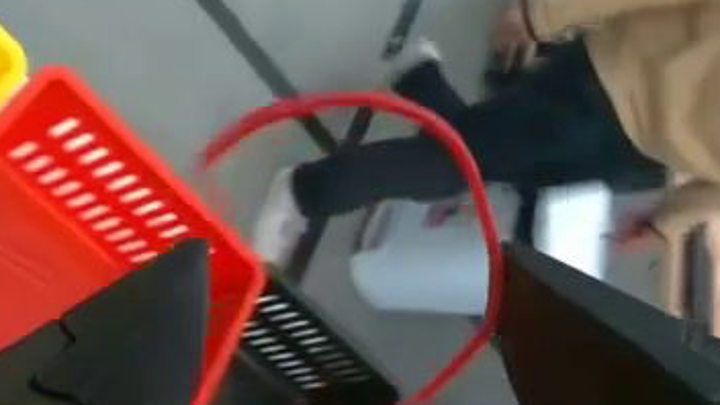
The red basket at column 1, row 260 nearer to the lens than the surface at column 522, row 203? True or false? True.
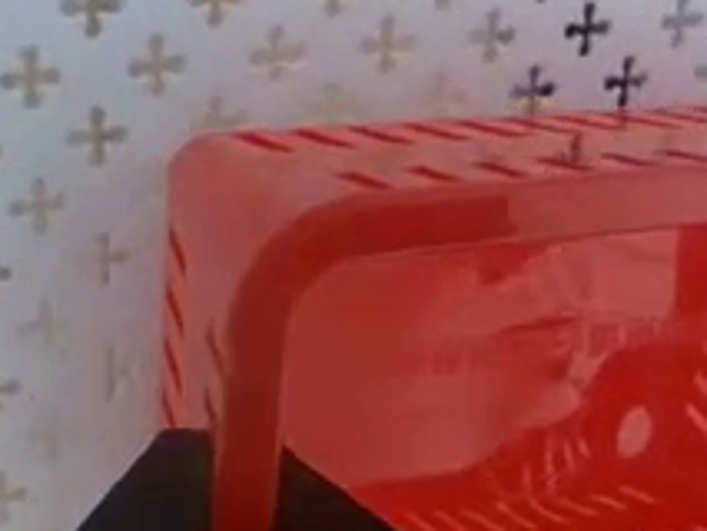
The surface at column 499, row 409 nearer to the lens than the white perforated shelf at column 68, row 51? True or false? False.
